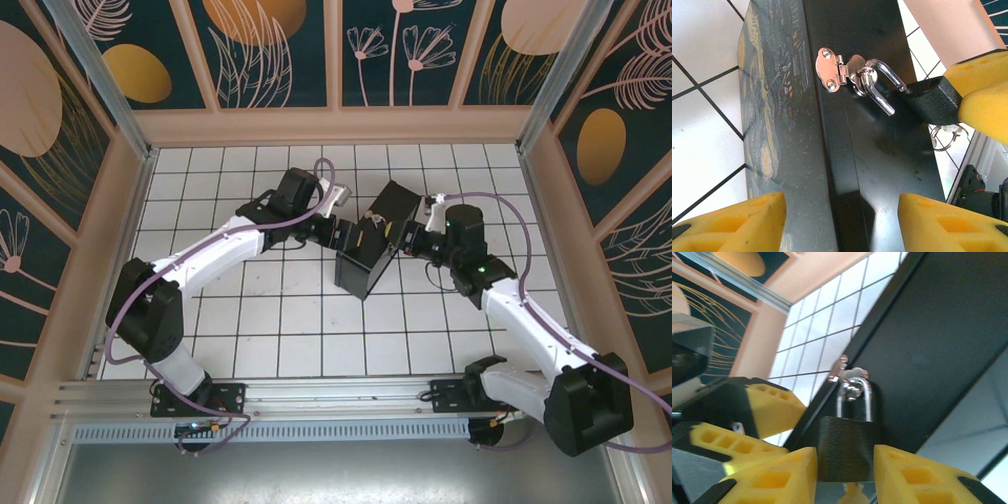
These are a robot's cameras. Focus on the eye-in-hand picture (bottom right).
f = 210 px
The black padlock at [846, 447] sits 5 mm from the gripper's fingertips.
